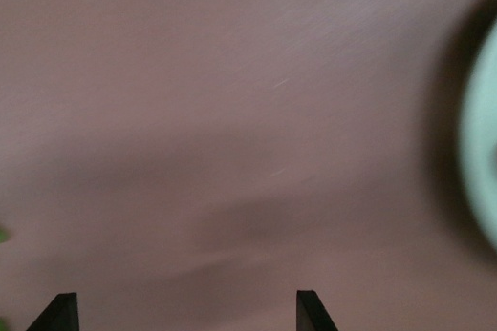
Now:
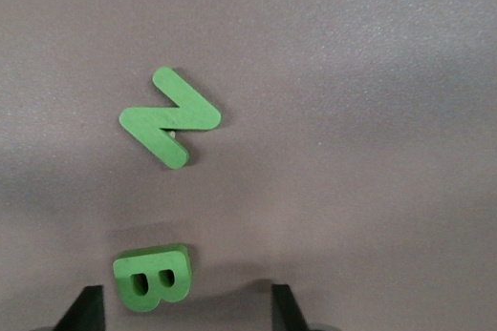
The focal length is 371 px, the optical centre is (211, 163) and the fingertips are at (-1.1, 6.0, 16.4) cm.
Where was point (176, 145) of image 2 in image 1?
out of view
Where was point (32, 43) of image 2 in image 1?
out of view
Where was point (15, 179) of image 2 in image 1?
out of view
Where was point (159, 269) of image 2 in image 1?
out of view
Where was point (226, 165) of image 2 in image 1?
[11, 265]
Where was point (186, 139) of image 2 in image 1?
out of view
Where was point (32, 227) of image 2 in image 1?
out of view
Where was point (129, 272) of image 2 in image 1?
out of view
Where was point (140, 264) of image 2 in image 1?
out of view
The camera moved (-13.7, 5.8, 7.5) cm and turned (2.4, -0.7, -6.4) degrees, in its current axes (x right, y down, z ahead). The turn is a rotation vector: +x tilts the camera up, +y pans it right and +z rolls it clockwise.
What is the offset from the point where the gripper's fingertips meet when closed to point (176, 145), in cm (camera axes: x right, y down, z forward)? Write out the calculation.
Same point in image 1: out of view, so can't triangulate
Depth by eye ~ 14.6 cm
Right of the camera = (x - centre x) * depth / focal length = (176 - 211) * 14.6 / 371 = -1.4 cm
Down from the camera = (y - centre y) * depth / focal length = (145 - 163) * 14.6 / 371 = -0.7 cm
From the fingertips = (right, down, depth) - fingertips = (-1.4, -0.7, 14.6) - (-1.1, 6.0, 16.4) = (-0.3, -6.7, -1.8) cm
Between the fingers? no
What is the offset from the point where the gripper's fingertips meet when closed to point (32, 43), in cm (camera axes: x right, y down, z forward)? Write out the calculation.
Same point in image 1: out of view, so can't triangulate
Depth by eye ~ 15.1 cm
Right of the camera = (x - centre x) * depth / focal length = (32 - 211) * 15.1 / 371 = -7.3 cm
Down from the camera = (y - centre y) * depth / focal length = (43 - 163) * 15.1 / 371 = -4.9 cm
From the fingertips = (right, down, depth) - fingertips = (-7.3, -4.9, 15.1) - (-1.1, 6.0, 16.4) = (-6.2, -10.9, -1.3) cm
Between the fingers? no
